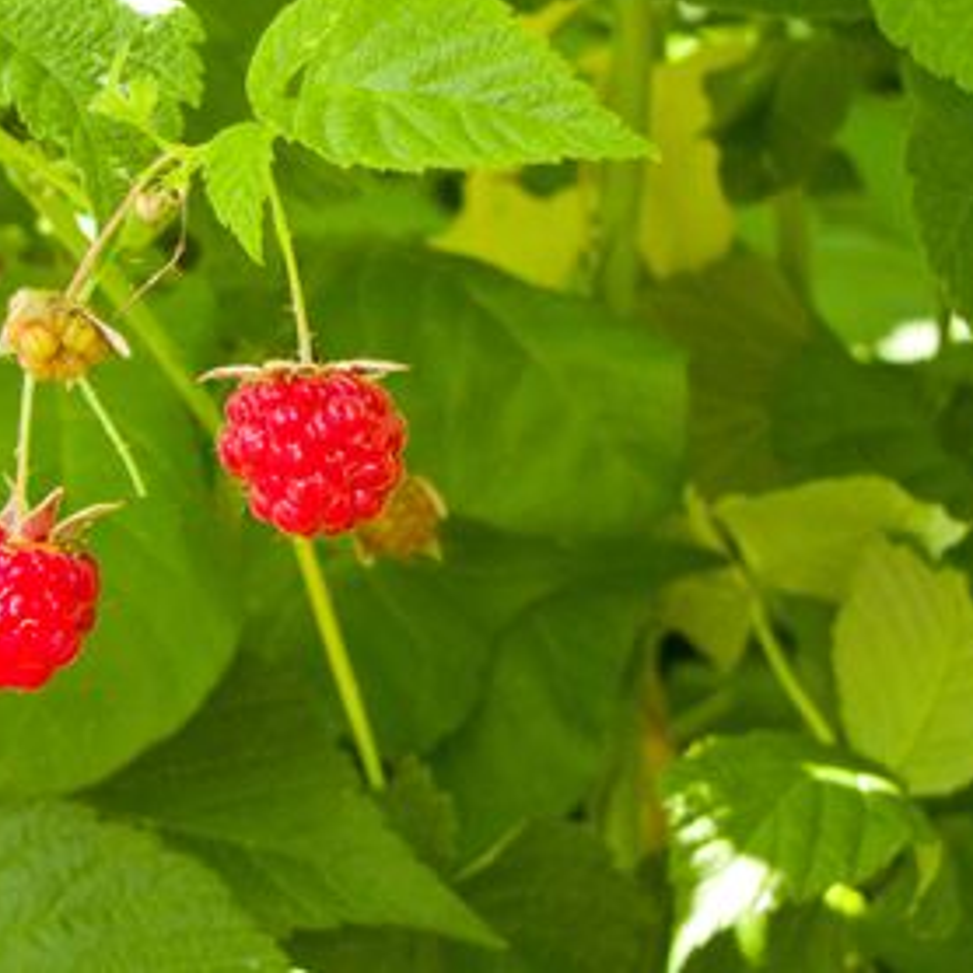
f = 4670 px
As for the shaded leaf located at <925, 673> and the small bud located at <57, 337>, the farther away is the shaded leaf.
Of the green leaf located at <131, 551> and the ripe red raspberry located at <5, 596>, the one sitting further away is the green leaf.
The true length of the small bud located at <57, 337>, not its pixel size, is 0.012 metres.
